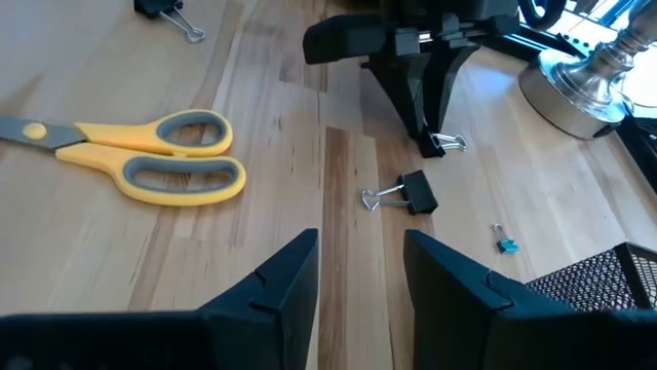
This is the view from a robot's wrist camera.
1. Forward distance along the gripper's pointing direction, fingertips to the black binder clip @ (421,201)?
134 mm.
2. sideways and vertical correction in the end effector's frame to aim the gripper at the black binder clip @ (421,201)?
Right by 54 mm and down by 43 mm.
